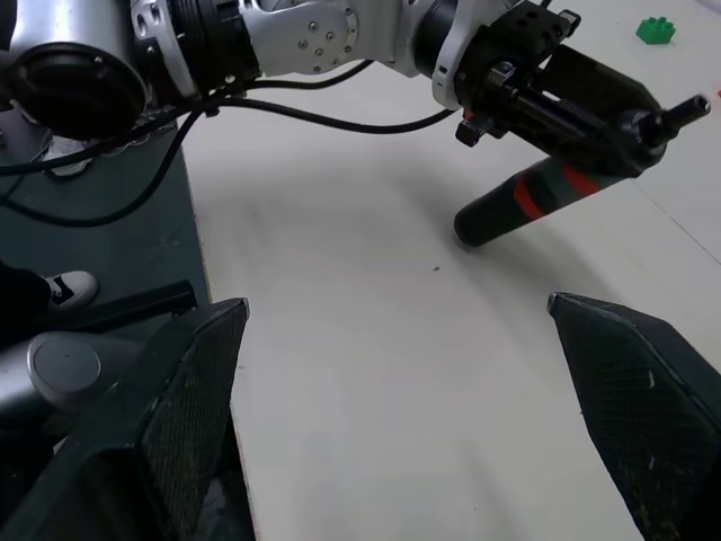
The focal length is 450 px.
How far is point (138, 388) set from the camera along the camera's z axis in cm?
6.3

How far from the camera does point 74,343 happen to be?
0.420m

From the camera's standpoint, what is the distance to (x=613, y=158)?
214 mm

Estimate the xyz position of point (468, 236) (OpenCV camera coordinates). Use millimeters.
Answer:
(83, -27, 313)

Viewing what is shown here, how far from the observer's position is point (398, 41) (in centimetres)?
25.8

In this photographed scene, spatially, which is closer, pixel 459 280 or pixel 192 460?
pixel 192 460

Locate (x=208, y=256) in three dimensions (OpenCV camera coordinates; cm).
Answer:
(-10.7, -1.4, 33.2)

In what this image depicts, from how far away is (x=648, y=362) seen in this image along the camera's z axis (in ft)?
0.225

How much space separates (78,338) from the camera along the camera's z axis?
1.402 feet

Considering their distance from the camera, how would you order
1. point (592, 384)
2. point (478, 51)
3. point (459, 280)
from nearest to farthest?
point (592, 384)
point (478, 51)
point (459, 280)

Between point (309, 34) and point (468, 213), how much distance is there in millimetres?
154

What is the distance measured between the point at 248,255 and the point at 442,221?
15.4cm

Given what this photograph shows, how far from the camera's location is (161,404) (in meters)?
0.061

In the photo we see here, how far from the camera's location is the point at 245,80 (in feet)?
0.879

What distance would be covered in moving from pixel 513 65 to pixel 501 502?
0.227 meters

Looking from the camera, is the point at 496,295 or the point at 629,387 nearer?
the point at 629,387

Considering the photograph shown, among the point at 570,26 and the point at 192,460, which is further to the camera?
the point at 570,26

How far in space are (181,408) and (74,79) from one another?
22.4cm

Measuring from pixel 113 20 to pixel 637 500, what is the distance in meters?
0.286

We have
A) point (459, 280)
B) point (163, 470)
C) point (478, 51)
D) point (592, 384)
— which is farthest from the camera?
point (459, 280)

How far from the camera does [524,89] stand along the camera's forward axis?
23.0 cm

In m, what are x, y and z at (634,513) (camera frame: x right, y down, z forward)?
(0.048, 0.040, 0.073)
